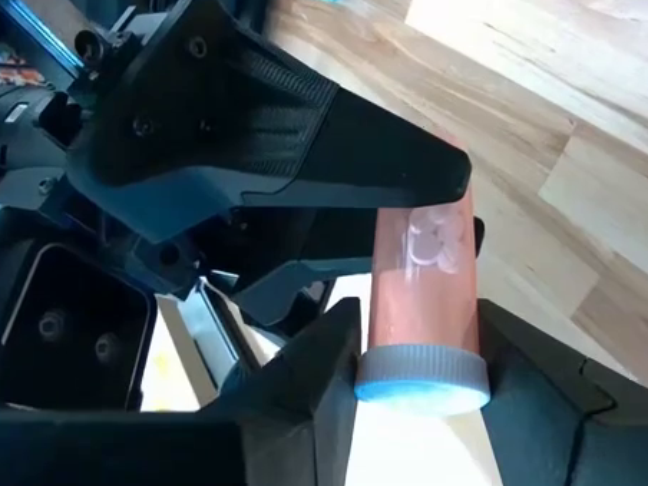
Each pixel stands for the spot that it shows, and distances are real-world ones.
The distance separating the point at (144,281) and the point at (40,270) is roughly 26 mm.
The range from the camera to the point at (40,270) is 124 mm.
The actual distance between the point at (314,154) and the point at (187,25) is close to 45 mm.
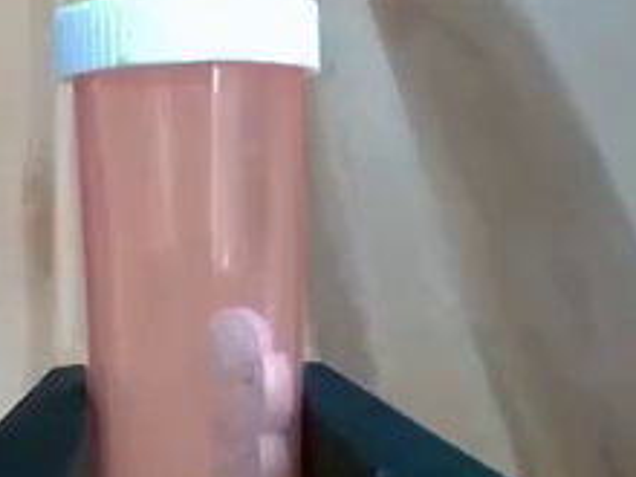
The distance separating the point at (414,93) and the point at (455,391) is roughly 101 mm.
The range from the camera to the point at (287,67) is 93 mm.
The actual distance between the point at (377,157) and the point at (527,224) is close to 53 mm.
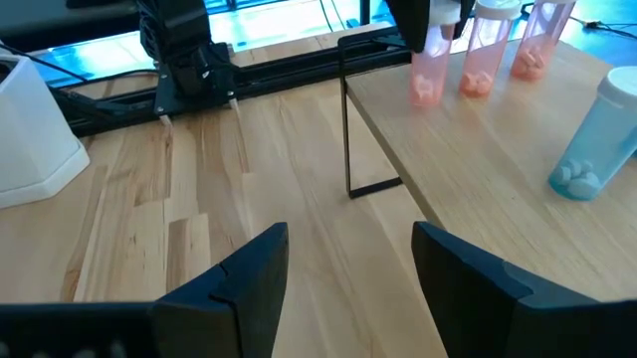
The distance separating the point at (490,75) and the point at (160,255) is roughly 345 mm.
The range from the camera to the point at (160,255) is 336 mm.
The actual distance between the point at (82,15) and the point at (382,304) is close to 861 mm.
